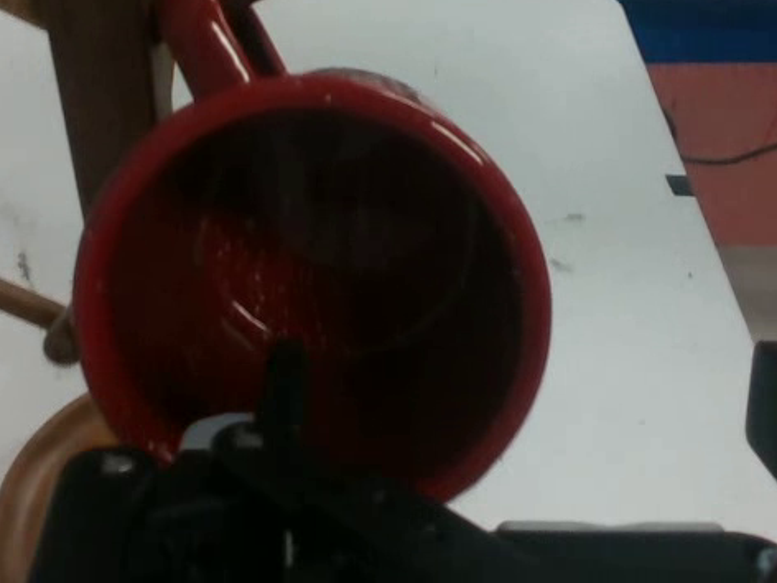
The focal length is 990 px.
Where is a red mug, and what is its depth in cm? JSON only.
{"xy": [316, 208], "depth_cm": 26.3}
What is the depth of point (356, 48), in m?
0.677
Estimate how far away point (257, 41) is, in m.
0.233
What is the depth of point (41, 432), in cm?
43.0
